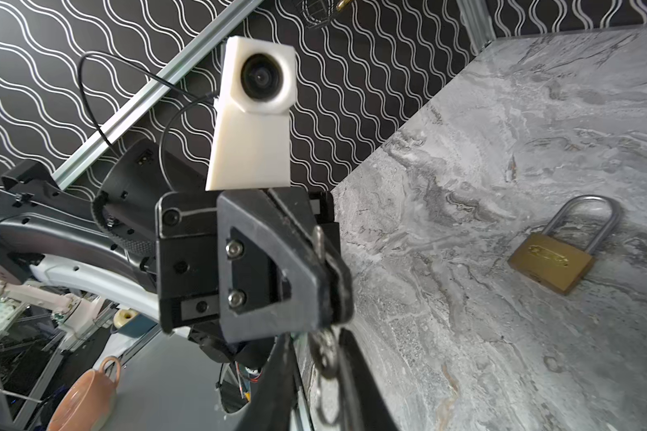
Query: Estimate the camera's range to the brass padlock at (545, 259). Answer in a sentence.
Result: The brass padlock at (545, 259) sits about 28.9cm away.
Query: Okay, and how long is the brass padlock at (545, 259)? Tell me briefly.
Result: Around 12.0cm long.
